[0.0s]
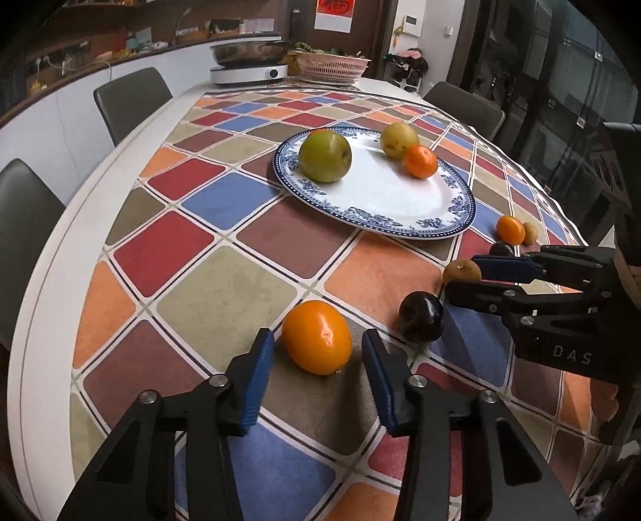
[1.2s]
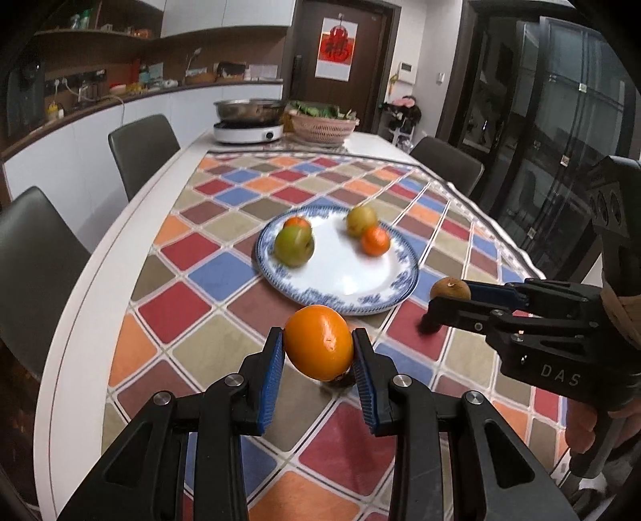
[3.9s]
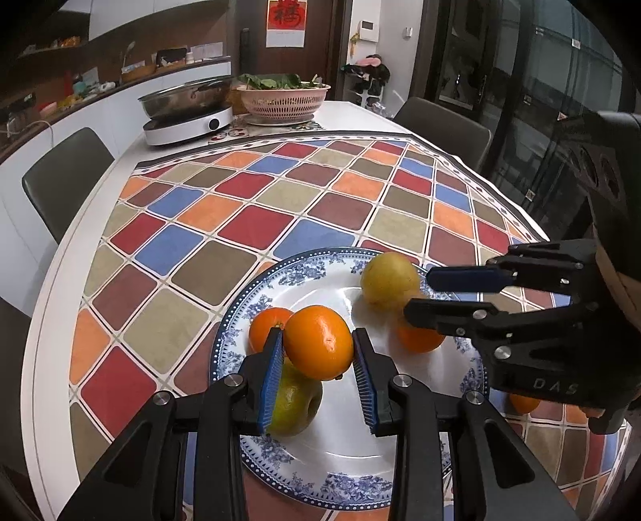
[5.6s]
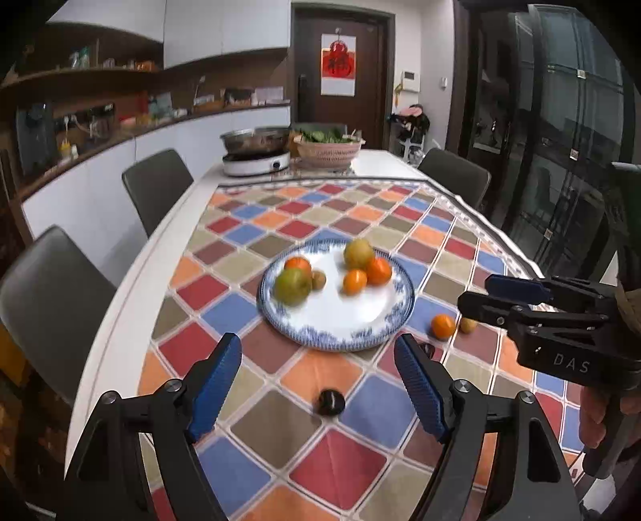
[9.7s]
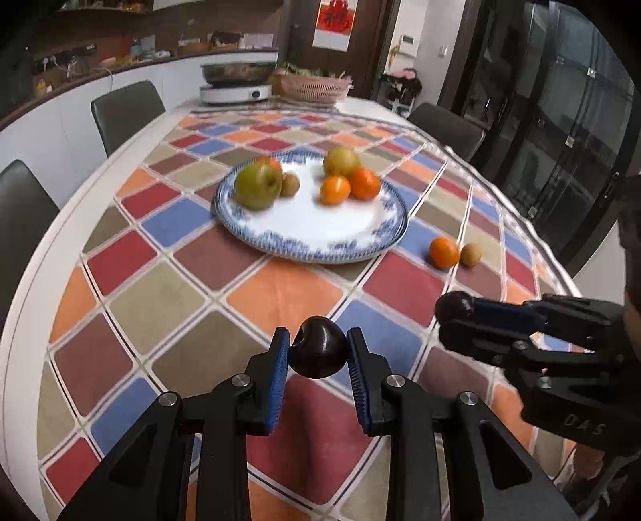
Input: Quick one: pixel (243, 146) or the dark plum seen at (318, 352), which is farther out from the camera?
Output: Pixel (243, 146)
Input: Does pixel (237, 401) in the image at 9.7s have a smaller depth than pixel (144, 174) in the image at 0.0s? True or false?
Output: True
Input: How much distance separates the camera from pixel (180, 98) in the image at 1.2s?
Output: Approx. 1286 mm
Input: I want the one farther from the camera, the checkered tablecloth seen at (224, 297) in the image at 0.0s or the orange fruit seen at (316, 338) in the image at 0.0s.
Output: The checkered tablecloth
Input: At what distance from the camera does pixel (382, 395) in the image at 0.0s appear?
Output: Approx. 78 mm
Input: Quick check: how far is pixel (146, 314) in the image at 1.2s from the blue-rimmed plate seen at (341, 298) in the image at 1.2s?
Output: Approx. 216 mm
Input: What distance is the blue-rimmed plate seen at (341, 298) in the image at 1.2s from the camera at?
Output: Approx. 261 mm
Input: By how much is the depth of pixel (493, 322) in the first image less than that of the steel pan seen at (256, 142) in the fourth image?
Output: 545 mm
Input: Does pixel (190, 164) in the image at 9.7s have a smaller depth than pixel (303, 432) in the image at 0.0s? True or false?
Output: False
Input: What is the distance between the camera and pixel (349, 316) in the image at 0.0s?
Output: Approx. 140 mm
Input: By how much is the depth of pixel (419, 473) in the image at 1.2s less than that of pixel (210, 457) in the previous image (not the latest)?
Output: 129 mm
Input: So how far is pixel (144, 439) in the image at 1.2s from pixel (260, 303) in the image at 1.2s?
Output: Approx. 210 mm
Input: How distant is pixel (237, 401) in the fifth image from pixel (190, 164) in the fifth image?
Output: Approx. 350 mm
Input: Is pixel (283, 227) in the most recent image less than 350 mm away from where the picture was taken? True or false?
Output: True
